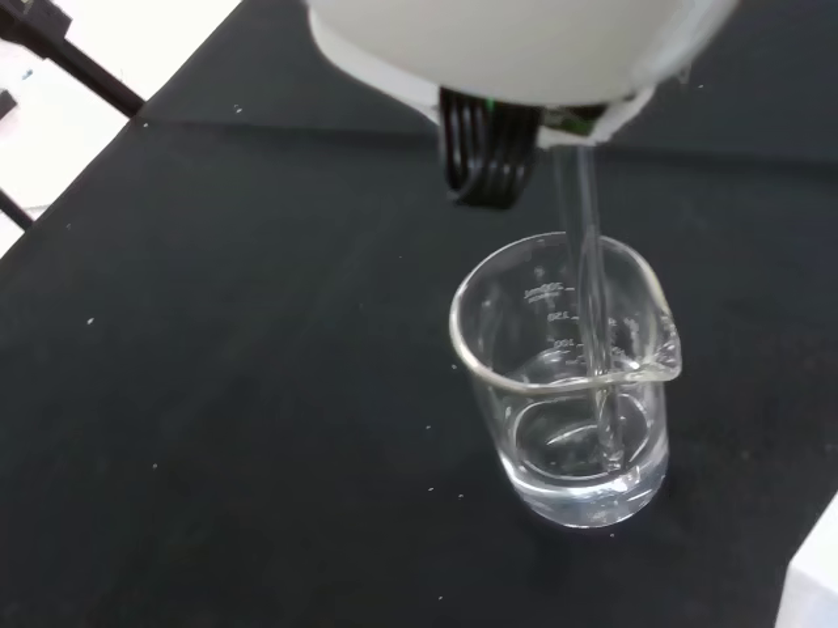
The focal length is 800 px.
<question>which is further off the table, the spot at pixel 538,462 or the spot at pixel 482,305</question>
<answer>spot at pixel 482,305</answer>
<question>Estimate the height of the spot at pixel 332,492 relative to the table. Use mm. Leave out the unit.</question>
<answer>0</answer>
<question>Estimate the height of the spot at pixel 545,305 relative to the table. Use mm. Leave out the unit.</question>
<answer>65</answer>
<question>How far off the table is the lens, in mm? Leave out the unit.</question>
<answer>294</answer>
